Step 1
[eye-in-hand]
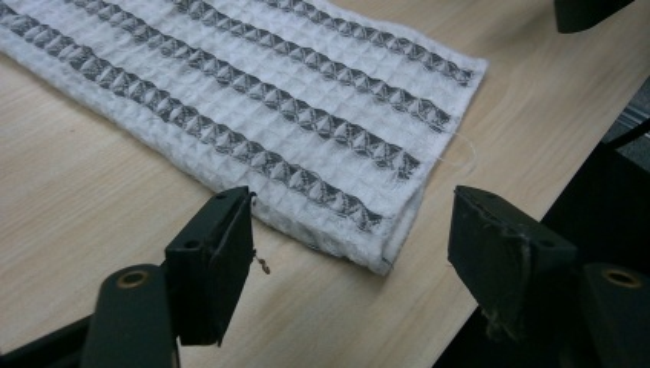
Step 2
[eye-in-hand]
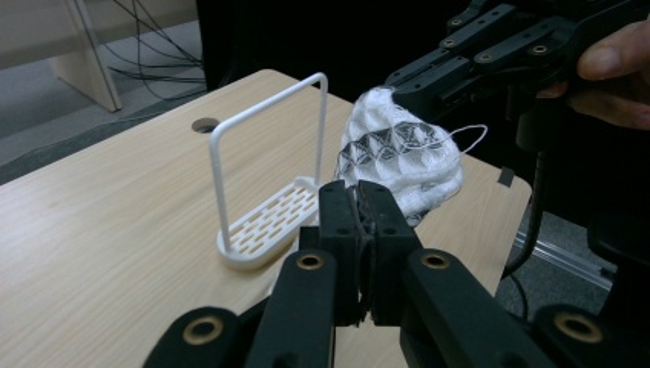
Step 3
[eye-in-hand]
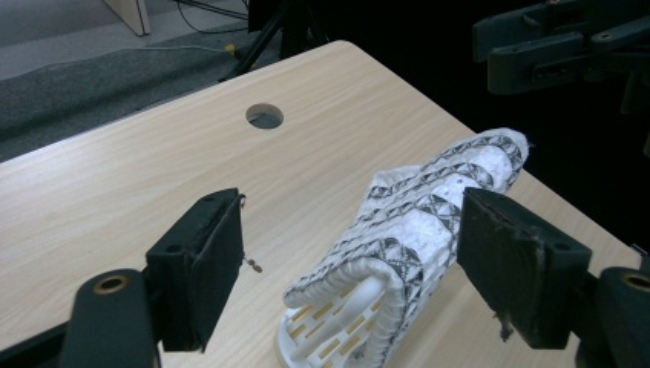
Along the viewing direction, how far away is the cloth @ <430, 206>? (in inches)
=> 5.8 in.
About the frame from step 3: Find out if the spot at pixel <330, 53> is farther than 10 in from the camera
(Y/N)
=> Y.
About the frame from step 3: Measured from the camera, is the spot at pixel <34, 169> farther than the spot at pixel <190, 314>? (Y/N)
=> Y.
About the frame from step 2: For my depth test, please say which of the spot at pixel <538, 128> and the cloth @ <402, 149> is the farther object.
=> The spot at pixel <538, 128>.
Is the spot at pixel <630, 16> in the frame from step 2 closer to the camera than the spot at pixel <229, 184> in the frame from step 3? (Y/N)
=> Y.
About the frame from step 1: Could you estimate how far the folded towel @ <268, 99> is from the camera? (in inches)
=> 6.7 in.
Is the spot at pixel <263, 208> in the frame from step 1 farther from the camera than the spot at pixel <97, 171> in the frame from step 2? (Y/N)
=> N.
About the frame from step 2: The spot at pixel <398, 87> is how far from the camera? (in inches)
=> 6.5 in.
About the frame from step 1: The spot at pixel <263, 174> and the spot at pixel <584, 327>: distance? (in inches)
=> 4.6 in.
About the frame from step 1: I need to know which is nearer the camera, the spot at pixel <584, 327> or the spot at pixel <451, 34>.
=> The spot at pixel <584, 327>.
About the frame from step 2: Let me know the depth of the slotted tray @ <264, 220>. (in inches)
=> 17.0 in.
